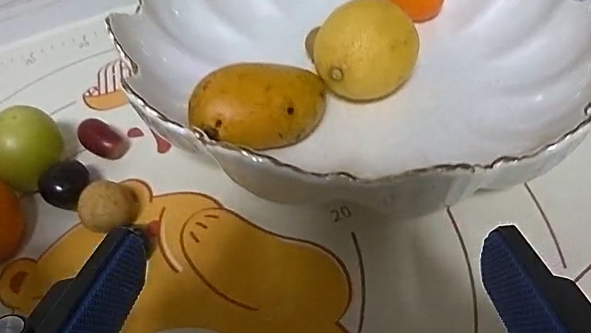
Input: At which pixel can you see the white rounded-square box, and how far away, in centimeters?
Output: No white rounded-square box in view
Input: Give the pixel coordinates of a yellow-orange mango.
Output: (258,104)
